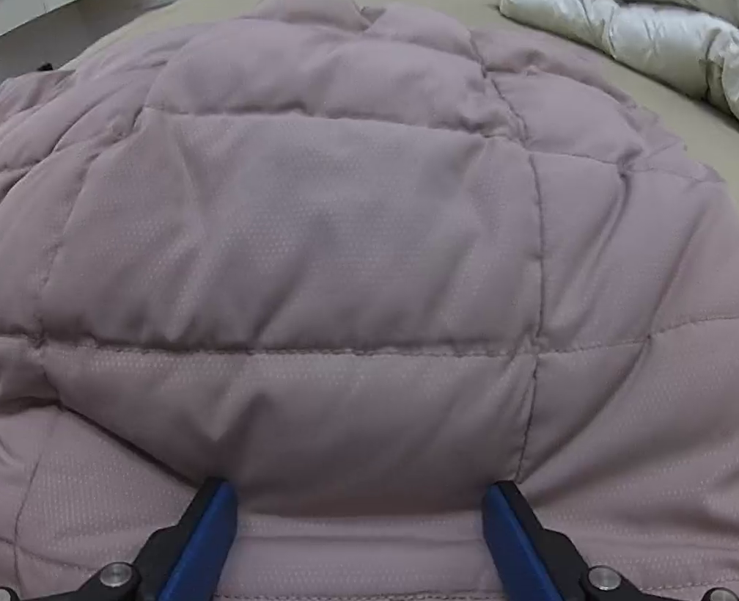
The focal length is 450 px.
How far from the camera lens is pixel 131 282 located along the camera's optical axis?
107 millimetres

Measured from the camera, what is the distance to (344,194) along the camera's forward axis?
11.6cm

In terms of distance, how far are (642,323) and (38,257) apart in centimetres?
17.7

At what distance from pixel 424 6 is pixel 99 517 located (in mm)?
933

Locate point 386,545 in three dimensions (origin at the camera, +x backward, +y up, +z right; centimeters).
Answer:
(-9.8, -5.9, 0.4)

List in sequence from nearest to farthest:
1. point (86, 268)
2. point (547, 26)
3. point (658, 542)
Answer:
point (658, 542) < point (86, 268) < point (547, 26)

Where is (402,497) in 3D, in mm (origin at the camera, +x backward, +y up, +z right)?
(-105, -49, 8)

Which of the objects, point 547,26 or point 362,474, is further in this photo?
point 547,26

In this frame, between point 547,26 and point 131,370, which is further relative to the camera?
point 547,26

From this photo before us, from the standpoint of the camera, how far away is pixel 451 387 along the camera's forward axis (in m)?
0.104

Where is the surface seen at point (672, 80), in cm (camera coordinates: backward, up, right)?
(-50.8, 35.4, 45.0)

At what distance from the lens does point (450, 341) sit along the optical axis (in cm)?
10.8

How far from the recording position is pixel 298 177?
0.117 m

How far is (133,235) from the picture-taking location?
0.365 ft

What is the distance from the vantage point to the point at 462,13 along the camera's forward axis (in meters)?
0.710

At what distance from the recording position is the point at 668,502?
0.086 m

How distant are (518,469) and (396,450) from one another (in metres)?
0.032

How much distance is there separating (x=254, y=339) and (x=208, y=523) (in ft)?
0.148

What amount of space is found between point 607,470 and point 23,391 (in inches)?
6.63

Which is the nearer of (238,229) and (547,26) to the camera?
(238,229)

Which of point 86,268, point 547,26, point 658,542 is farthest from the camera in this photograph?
point 547,26

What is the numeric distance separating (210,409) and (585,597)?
0.302ft

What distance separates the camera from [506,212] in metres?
0.118
